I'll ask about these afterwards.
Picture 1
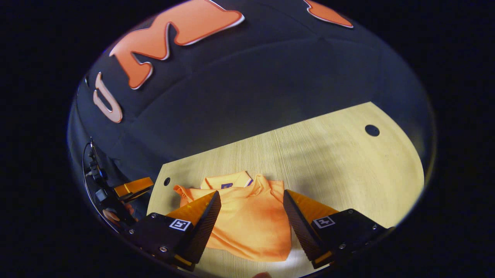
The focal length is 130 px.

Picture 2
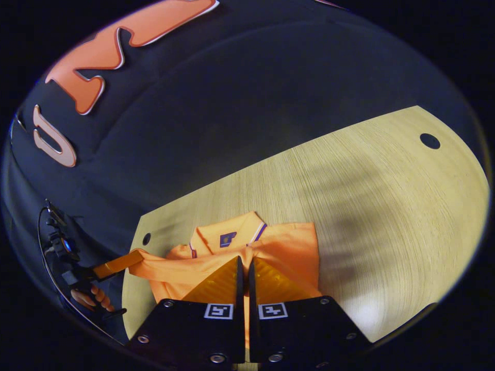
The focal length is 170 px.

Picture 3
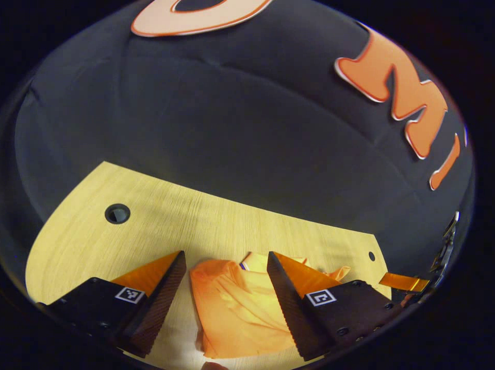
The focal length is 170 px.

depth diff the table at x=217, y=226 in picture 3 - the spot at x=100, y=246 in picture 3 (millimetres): 159
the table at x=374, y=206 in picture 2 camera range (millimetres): 189
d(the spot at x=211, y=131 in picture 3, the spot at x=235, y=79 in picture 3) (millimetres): 114
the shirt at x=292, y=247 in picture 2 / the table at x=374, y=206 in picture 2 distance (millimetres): 140
